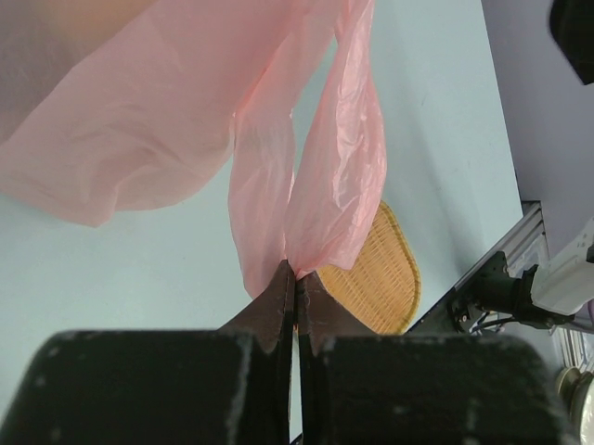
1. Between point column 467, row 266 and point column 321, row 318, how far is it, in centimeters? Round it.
Looks like 61 centimeters.
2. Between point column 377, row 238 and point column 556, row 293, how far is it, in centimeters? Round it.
Looks like 25 centimeters.
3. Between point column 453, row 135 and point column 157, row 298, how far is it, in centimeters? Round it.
Looks like 52 centimeters.
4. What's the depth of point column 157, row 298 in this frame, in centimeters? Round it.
32 centimeters or so.
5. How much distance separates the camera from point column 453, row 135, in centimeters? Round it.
60 centimeters, roughly.
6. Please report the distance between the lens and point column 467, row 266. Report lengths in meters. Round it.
The camera is 0.63 meters from point column 467, row 266.
